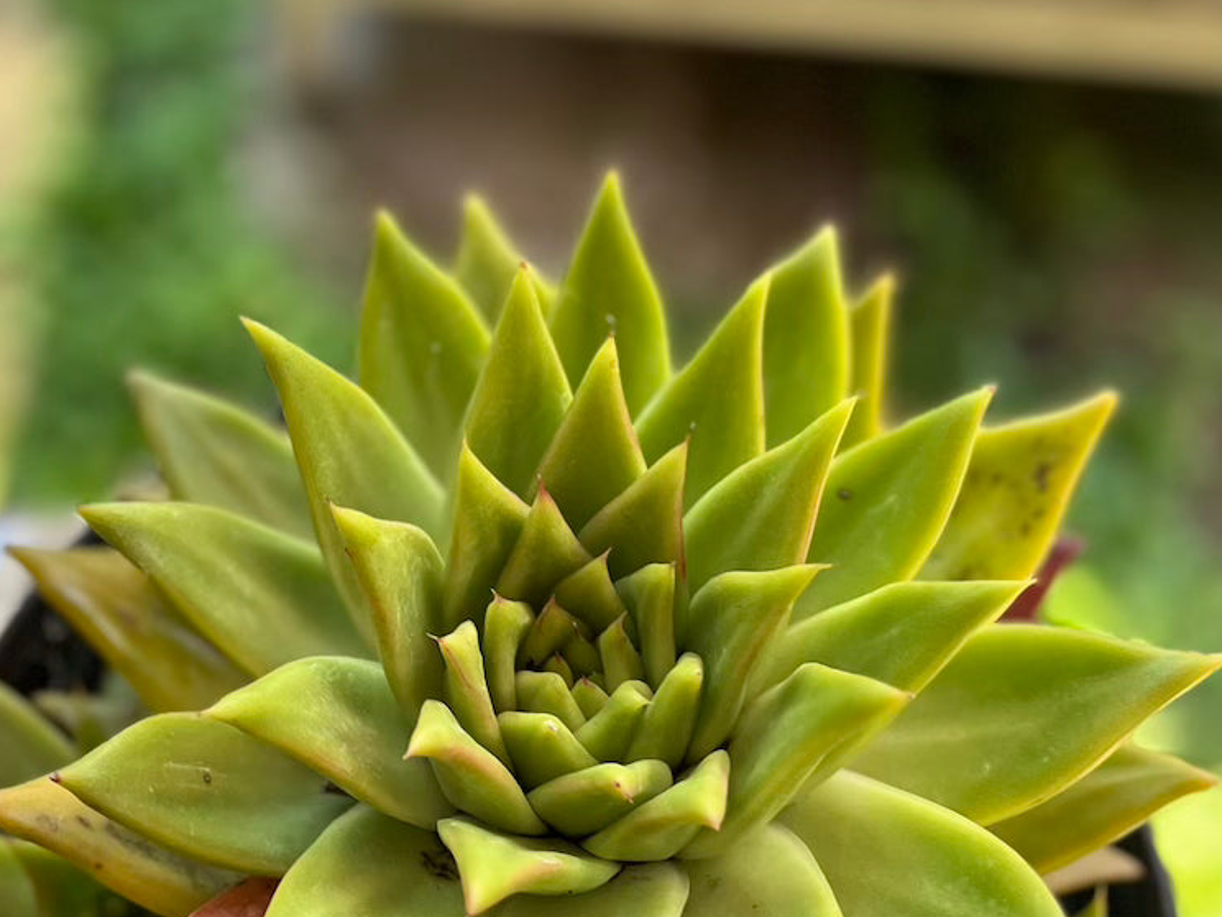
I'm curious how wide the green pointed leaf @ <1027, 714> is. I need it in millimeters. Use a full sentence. Measured across, the green pointed leaf @ <1027, 714> comes to 23 mm.
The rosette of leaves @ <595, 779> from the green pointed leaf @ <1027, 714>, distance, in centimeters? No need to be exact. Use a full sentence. Between the rosette of leaves @ <595, 779> and the green pointed leaf @ <1027, 714>, the distance is 7 cm.
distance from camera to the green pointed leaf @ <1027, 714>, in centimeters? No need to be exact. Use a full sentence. The depth of the green pointed leaf @ <1027, 714> is 41 cm.
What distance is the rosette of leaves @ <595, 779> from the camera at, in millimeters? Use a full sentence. The estimated depth of the rosette of leaves @ <595, 779> from the camera is 383 mm.
